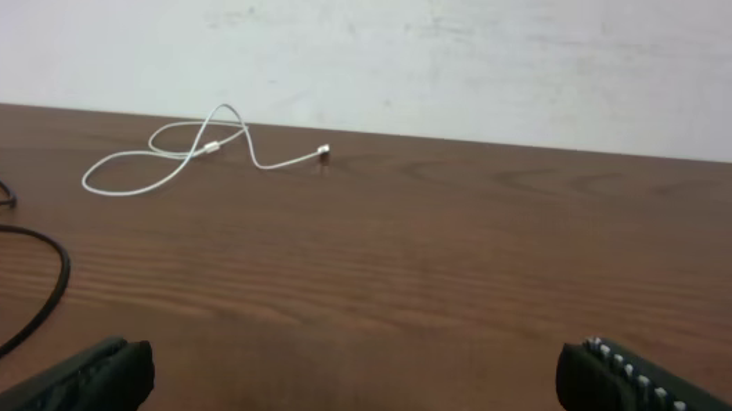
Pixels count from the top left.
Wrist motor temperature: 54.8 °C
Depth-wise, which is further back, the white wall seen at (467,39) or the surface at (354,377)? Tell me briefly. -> The white wall seen at (467,39) is farther.
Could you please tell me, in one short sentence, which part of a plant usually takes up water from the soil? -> The roots usually take up water from the soil.
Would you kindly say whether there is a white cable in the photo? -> Yes, there is.
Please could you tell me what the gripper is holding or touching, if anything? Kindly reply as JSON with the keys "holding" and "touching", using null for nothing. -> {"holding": null, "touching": null}
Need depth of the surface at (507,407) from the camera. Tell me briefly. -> It's roughly 27.6 cm from the lens.
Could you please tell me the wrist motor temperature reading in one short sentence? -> The wrist motor temperature reads 54.8 °C.
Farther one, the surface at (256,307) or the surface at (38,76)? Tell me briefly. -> The surface at (38,76).
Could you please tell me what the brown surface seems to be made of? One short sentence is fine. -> It seems to be made of wood, or something with a wood-grain finish.
